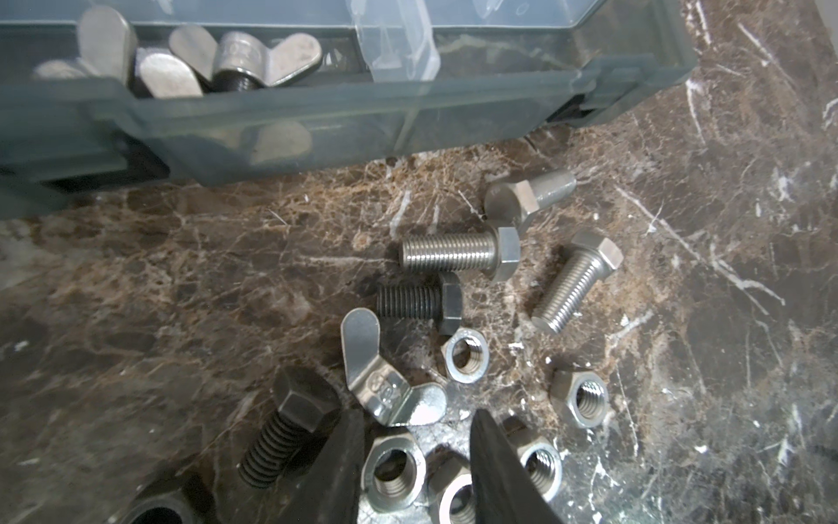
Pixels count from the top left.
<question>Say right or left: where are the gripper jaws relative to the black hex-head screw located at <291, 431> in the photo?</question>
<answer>right</answer>
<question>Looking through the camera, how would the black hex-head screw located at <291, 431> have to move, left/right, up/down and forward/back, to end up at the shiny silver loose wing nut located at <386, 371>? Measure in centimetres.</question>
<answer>3.0 to the right / 1.4 up / 1.3 forward</answer>
